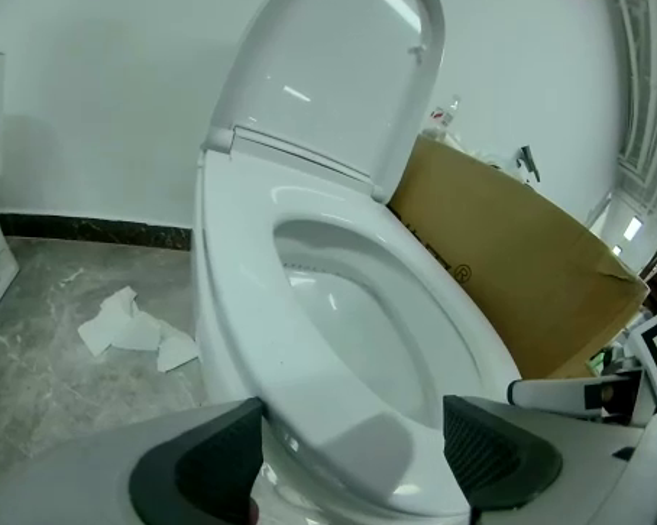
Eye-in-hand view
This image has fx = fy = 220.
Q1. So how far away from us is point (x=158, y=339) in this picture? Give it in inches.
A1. 17.4 inches.

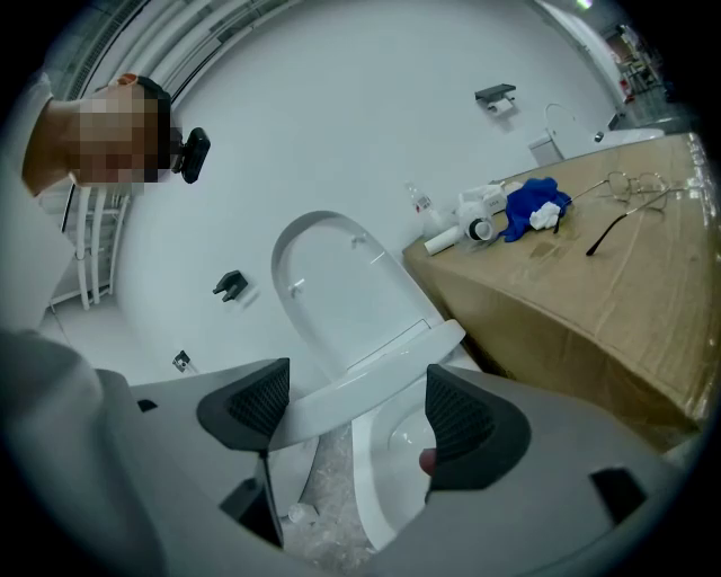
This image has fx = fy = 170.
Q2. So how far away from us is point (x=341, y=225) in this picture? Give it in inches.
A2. 19.5 inches.

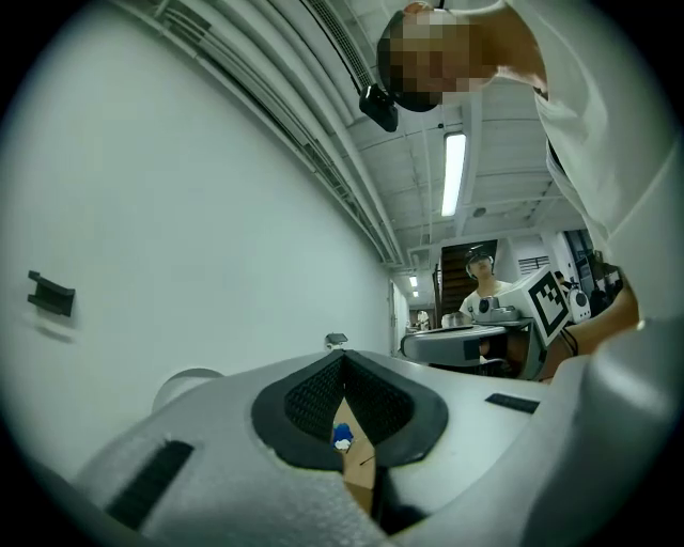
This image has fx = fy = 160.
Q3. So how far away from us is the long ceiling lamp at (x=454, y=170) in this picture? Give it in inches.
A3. 47.3 inches.

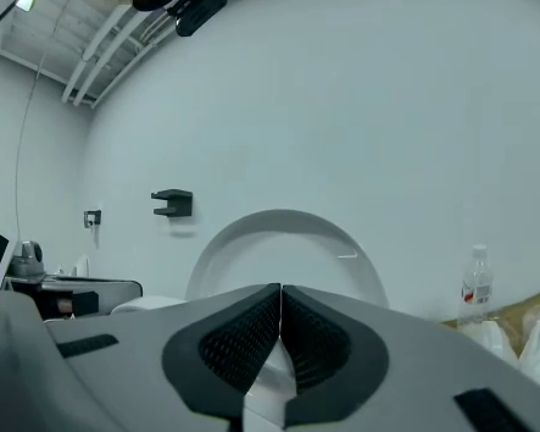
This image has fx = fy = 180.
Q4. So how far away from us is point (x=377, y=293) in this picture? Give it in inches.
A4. 8.8 inches.

